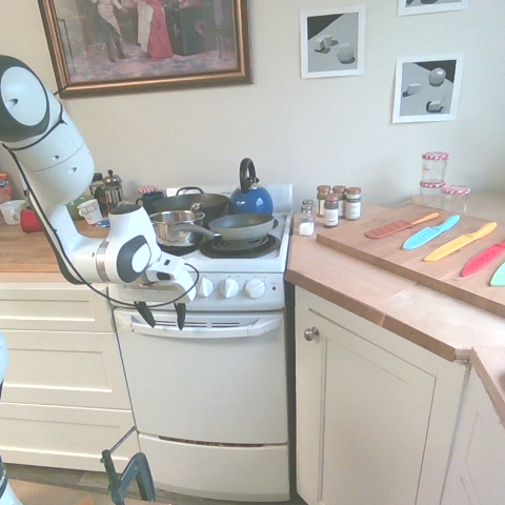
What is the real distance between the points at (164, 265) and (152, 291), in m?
0.091
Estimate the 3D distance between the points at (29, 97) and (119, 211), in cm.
36.9
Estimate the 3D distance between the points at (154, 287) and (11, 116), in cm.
55.3
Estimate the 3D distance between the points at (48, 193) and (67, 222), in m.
0.138
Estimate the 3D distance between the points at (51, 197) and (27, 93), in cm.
22.3
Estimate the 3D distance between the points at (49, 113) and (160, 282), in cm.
44.4
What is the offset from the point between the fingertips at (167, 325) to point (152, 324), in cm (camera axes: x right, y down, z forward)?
-4.1, -0.3, 0.1
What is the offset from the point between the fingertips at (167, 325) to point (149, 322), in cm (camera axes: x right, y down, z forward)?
-4.6, -0.9, -0.3
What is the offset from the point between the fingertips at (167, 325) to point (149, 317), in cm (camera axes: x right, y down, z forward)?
-4.4, -2.3, -0.9
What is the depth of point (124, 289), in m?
1.008
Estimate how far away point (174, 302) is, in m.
0.995
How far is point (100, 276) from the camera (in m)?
0.822
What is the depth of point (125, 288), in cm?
100.4
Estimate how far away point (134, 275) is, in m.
0.825
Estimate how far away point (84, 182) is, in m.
0.685
